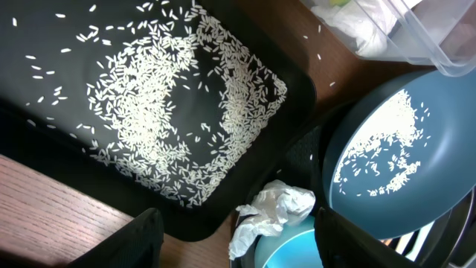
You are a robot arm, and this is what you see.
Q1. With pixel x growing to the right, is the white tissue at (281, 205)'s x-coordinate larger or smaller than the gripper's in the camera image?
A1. Larger.

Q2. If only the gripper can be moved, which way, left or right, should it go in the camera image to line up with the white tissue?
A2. Right.

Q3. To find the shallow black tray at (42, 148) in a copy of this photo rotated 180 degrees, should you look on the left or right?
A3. Right.

